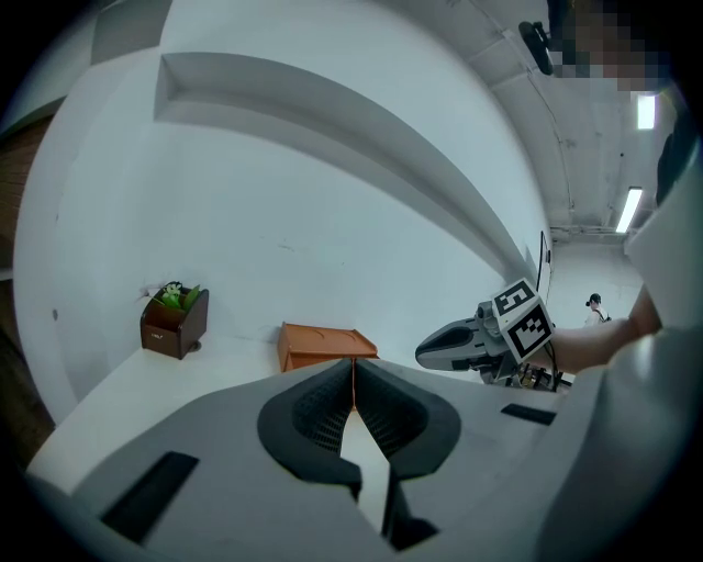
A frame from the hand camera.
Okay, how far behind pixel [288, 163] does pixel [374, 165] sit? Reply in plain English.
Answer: Estimated 11.7 cm.
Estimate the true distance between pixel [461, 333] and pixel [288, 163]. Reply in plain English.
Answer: Roughly 61.0 cm.
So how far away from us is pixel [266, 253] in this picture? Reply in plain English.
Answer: It's about 43.7 cm away.
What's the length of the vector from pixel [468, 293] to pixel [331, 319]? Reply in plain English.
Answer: That's roughly 87.7 cm.
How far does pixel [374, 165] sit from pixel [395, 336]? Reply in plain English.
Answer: Just about 69.5 cm.
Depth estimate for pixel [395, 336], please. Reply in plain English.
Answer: Approximately 68.4 cm.
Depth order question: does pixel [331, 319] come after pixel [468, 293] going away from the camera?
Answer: nope
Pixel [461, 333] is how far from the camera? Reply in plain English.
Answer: The camera is 24.1 cm from pixel [461, 333].
